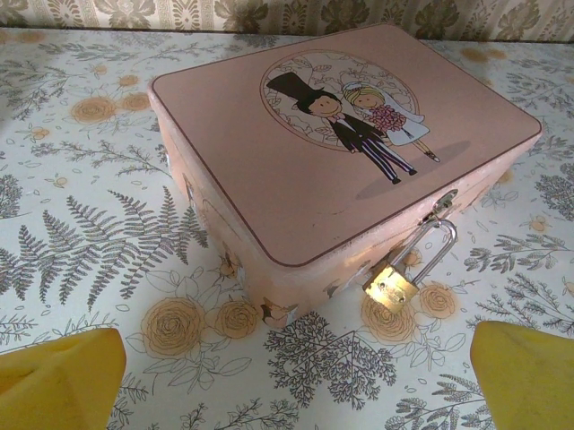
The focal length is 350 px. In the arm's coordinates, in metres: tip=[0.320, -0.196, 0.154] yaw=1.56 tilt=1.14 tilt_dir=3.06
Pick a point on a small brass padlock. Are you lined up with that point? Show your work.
Small brass padlock: pixel (392, 287)
Going straight down, the gripper lands at: (262, 424)
Error right in the image ≈ 0.082 m
Error up in the image ≈ 0.079 m
Image right, in the arm's axes = (cos(yaw), sin(yaw)) = (cos(1.56), sin(1.56)) = (0.011, 1.000)
Image up, in the arm's axes = (-sin(yaw), cos(yaw)) = (-1.000, 0.011)
Move = error right × image right + error up × image up = 0.082 × (0.011, 1.000) + 0.079 × (-1.000, 0.011) = (-0.078, 0.083) m
Target = tip + move = (0.320, -0.196) + (-0.078, 0.083) = (0.242, -0.113) m
Length of the move = √((-0.078)² + 0.083²) = 0.114 m
Lined up (within 0.02 m)? 0.114 ≥ 0.02, so no
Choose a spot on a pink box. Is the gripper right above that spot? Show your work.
Pink box: pixel (341, 152)
Going straight down, the gripper lands at: (262, 424)
Error right in the image ≈ 0.037 m
Error up in the image ≈ 0.135 m
Image right, in the arm's axes = (cos(yaw), sin(yaw)) = (cos(1.56), sin(1.56)) = (0.011, 1.000)
Image up, in the arm's axes = (-sin(yaw), cos(yaw)) = (-1.000, 0.011)
Move = error right × image right + error up × image up = 0.037 × (0.011, 1.000) + 0.135 × (-1.000, 0.011) = (-0.135, 0.038) m
Target = tip + move = (0.320, -0.196) + (-0.135, 0.038) = (0.185, -0.158) m
Length of the move = √((-0.135)² + 0.038²) = 0.140 m
Lined up (within 0.02 m)? 0.140 ≥ 0.02, so no
